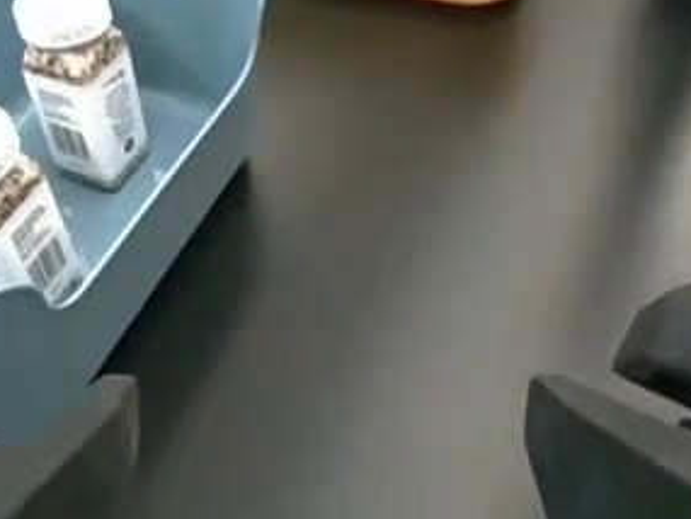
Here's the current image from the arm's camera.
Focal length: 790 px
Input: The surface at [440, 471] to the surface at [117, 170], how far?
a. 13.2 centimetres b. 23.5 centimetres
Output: b.
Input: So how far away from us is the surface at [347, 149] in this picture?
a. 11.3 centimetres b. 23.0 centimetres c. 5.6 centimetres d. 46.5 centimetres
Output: d.
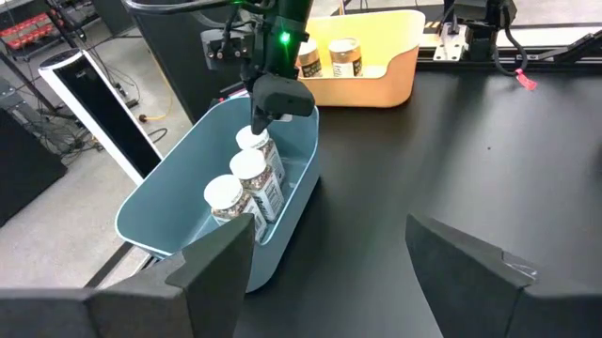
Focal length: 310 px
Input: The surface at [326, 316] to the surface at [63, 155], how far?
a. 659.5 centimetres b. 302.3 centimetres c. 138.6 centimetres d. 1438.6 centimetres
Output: b.
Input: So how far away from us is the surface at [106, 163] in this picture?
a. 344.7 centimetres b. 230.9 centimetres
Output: b.
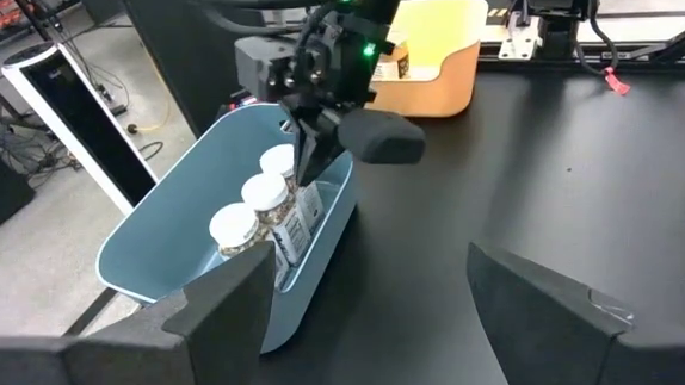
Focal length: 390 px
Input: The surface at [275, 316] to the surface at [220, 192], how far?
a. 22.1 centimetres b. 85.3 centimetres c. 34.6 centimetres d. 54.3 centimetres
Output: a.
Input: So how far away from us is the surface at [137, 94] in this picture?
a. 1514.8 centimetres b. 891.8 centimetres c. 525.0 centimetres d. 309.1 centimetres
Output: d.
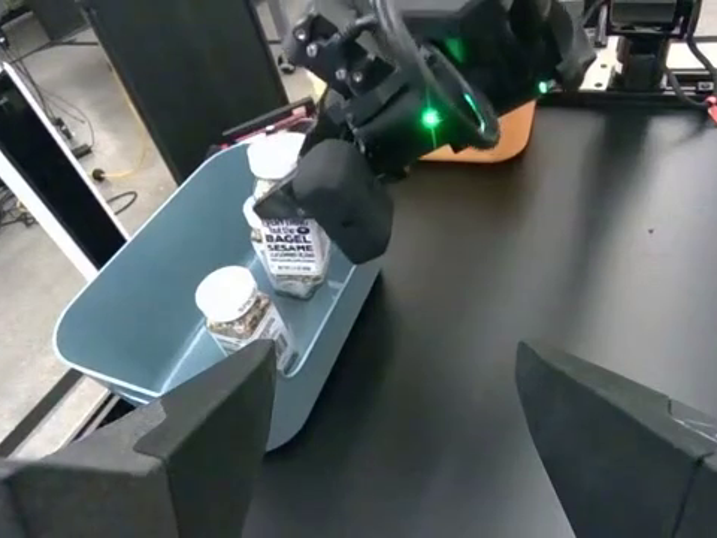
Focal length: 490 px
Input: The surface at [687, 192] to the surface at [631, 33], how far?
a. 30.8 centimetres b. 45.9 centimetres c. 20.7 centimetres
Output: c.
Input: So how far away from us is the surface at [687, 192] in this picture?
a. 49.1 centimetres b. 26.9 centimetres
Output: a.
